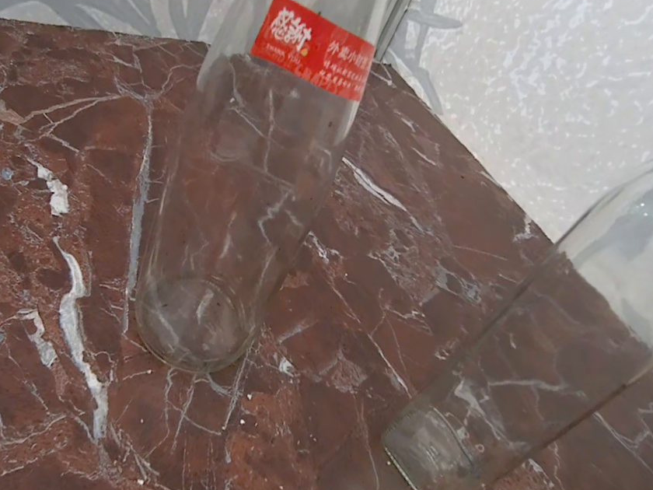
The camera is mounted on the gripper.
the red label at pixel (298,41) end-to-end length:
4 centimeters
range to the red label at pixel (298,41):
18 centimeters
